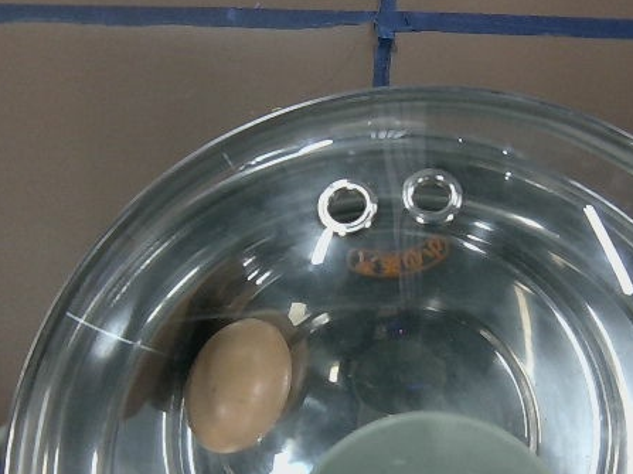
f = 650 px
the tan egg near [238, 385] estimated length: 5.8 cm
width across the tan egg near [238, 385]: 4.1 cm
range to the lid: 28.4 cm
